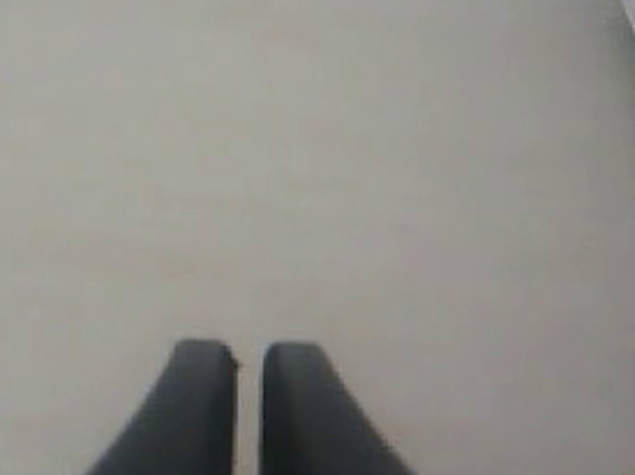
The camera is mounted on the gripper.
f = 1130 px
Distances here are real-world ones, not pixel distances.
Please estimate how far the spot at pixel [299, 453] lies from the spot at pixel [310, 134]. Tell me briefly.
Looks like 42.2 cm.
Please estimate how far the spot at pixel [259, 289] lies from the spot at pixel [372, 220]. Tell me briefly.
Looks like 6.5 cm.
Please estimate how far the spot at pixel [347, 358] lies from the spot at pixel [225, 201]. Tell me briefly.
Looks like 10.0 cm.
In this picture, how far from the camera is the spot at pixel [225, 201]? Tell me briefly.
That's 45.9 cm.
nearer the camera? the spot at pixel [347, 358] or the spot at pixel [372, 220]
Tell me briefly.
Closer: the spot at pixel [347, 358]
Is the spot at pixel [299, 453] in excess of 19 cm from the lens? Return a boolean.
false
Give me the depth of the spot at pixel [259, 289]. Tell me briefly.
Somewhere near 41.6 cm.
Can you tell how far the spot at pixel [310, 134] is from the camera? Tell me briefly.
Maybe 50.7 cm.
